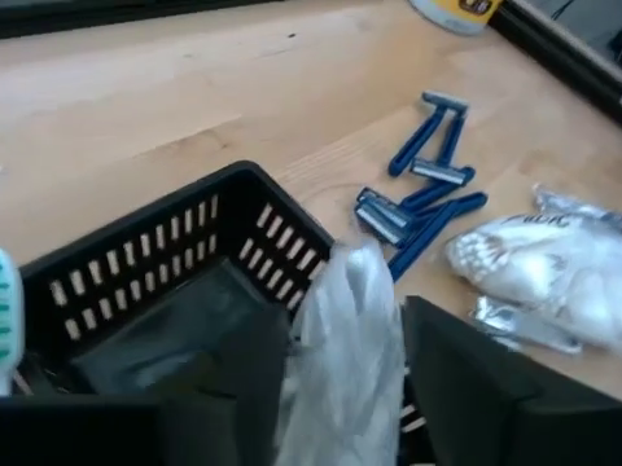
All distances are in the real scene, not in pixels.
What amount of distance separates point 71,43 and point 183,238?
0.181 metres

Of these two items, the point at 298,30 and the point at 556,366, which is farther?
the point at 298,30

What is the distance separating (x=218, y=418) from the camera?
50 millimetres

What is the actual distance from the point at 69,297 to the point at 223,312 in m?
0.068

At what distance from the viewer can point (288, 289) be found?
194 mm

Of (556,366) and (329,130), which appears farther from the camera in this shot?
(329,130)

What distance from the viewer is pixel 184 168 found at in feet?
0.782

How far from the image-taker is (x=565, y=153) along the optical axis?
41.1 cm

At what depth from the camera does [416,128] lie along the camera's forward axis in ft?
1.130

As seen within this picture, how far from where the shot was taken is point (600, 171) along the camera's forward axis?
1.357ft

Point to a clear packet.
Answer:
(342, 339)

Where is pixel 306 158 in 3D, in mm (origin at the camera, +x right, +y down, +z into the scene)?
(-3, -49, 279)

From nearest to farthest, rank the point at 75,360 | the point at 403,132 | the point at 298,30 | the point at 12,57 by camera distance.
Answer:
the point at 75,360 < the point at 12,57 < the point at 403,132 < the point at 298,30

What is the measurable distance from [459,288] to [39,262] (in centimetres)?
22.1

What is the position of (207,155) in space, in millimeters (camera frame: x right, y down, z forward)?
(-62, -46, 250)

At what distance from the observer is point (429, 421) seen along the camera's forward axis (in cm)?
8.8

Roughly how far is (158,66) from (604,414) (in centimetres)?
30.0

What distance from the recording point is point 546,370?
67mm
